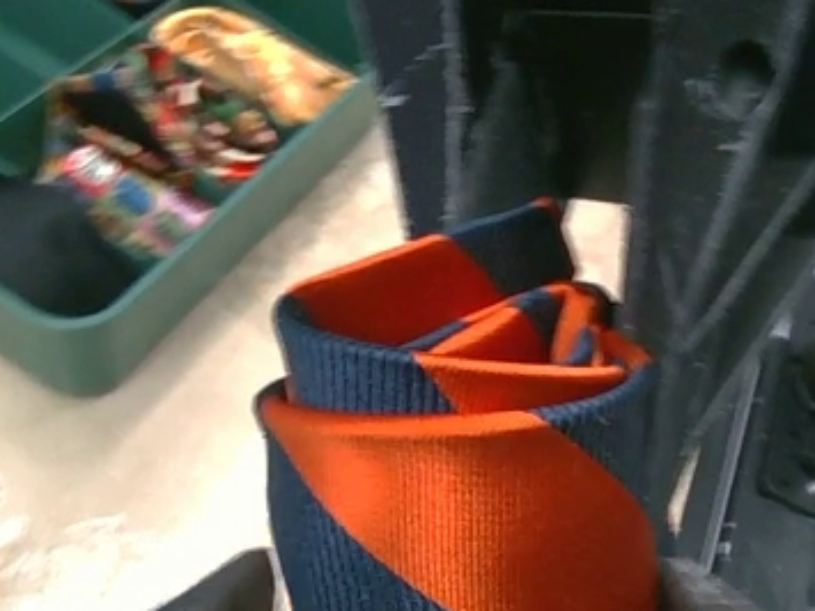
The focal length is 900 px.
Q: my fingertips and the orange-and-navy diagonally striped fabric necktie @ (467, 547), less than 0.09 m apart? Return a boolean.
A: true
